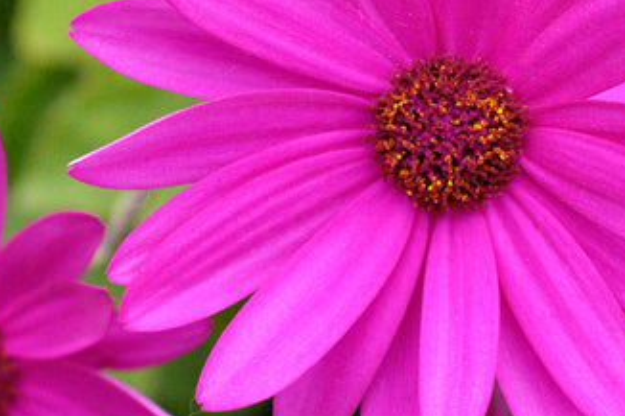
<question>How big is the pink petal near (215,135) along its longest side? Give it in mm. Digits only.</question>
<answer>22</answer>
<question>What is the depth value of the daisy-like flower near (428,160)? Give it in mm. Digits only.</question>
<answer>181</answer>
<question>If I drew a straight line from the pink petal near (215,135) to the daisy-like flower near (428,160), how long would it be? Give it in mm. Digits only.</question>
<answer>21</answer>
